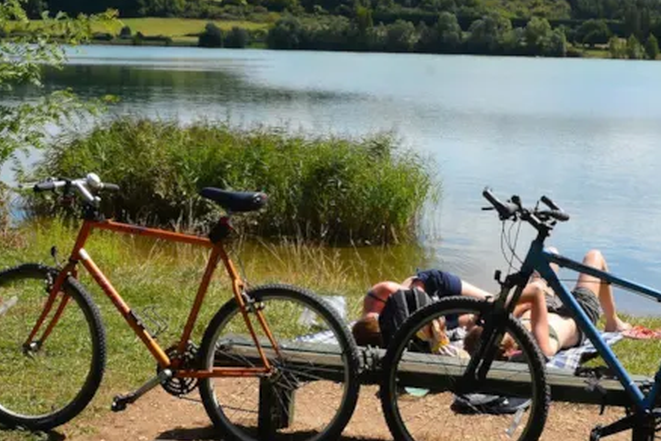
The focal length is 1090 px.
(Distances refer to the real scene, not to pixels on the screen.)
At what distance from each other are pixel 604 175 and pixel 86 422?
67.5ft

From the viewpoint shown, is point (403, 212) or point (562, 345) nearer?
point (562, 345)

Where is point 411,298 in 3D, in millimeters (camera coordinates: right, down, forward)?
(501, 472, 6716)

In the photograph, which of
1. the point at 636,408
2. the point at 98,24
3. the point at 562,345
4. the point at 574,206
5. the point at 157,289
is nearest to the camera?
the point at 636,408

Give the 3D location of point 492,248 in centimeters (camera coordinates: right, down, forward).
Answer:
(244, 42, 1626)

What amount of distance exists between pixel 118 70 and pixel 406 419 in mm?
59417

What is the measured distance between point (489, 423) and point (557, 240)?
432 inches

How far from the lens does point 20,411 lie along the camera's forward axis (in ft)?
20.1

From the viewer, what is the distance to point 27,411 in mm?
6124

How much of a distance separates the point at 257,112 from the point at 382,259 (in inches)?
681

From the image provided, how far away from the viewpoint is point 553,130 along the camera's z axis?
35536 mm

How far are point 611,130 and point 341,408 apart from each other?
32.7 metres

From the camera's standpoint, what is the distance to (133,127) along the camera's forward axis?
19.2 metres

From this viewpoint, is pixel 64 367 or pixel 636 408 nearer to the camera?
pixel 636 408

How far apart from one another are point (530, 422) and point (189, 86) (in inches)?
1629

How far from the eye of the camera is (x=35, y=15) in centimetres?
1605

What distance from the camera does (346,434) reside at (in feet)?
19.2

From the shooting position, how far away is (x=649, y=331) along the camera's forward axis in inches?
346

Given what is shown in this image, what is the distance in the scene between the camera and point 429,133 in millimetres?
32548

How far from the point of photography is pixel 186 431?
19.7ft

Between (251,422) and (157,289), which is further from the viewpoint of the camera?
(157,289)

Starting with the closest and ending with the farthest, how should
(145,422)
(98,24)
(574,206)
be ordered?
(145,422) → (98,24) → (574,206)

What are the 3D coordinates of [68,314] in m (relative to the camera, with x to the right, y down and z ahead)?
(-1.40, 0.50, 6.10)
